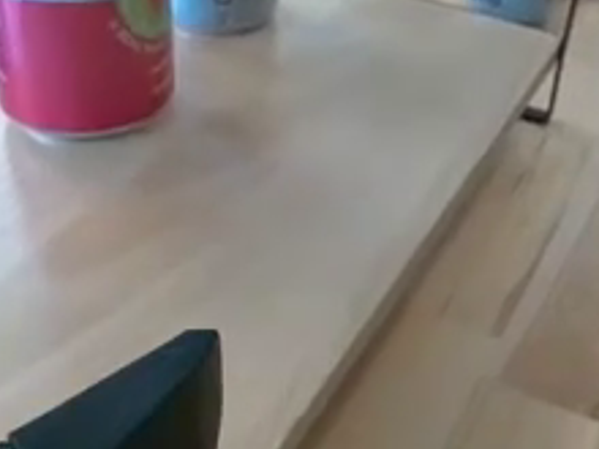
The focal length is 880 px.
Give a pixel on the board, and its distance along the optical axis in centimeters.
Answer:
(44, 289), 27.0 centimeters

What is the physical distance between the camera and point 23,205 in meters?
0.302

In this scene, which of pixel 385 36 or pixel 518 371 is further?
pixel 385 36

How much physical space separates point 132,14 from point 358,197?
10.4 centimetres

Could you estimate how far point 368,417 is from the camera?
0.294 meters

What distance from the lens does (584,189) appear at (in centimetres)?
40.4

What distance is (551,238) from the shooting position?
0.373 m

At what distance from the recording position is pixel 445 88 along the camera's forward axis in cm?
37.8

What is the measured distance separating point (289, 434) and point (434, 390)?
0.087 m

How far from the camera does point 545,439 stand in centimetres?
28.8

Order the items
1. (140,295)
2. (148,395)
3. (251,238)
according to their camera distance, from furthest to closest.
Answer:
(251,238) > (140,295) > (148,395)

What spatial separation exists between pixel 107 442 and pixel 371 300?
0.200m

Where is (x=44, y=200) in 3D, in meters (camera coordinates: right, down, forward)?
(-0.084, -0.008, 0.304)

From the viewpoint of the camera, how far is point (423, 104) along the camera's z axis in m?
0.364

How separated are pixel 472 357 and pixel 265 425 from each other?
11.0 cm

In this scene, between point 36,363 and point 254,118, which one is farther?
point 254,118

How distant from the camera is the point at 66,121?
1.090ft

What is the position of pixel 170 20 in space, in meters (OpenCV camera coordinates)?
(-0.048, -0.078, 0.340)
